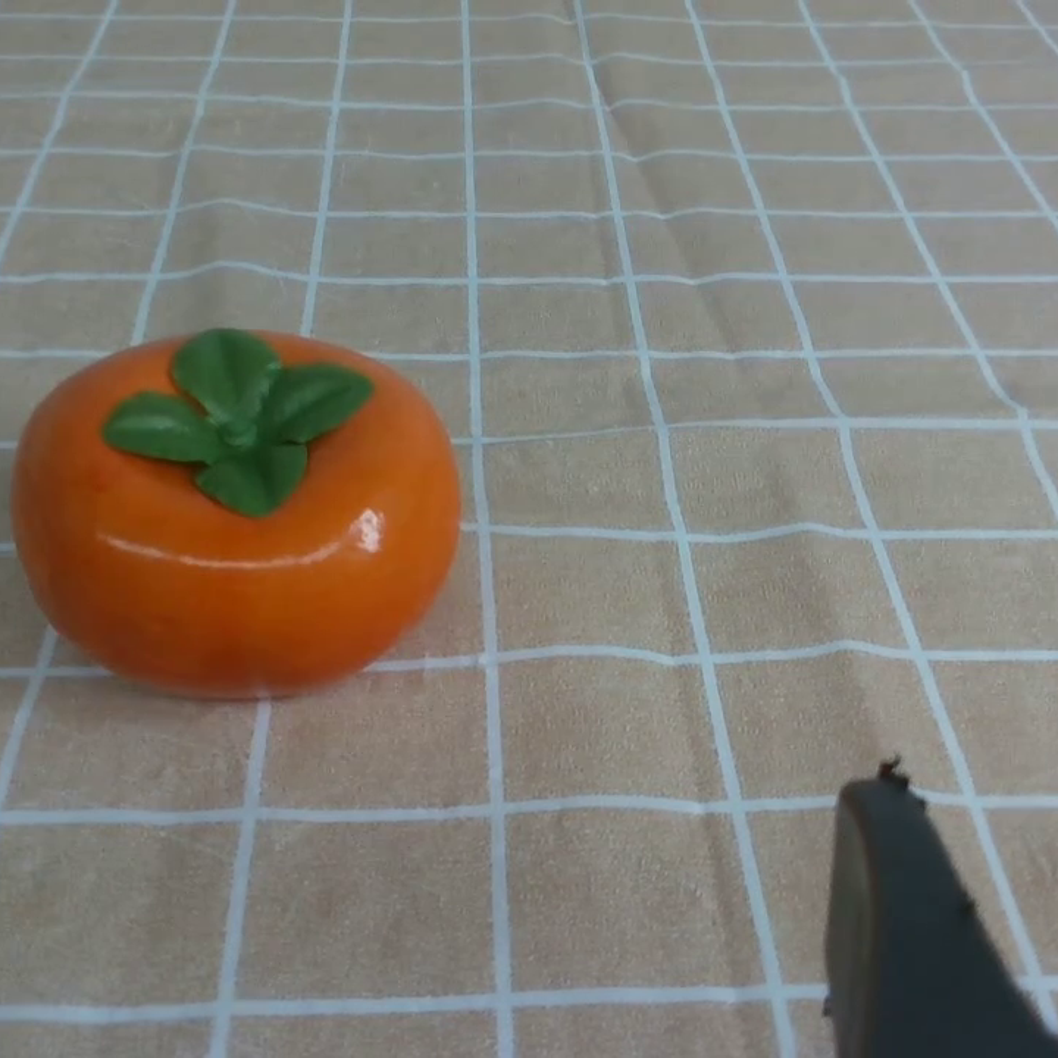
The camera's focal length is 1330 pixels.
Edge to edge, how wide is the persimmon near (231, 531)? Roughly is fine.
87 millimeters
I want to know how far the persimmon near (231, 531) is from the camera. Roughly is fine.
248 millimeters
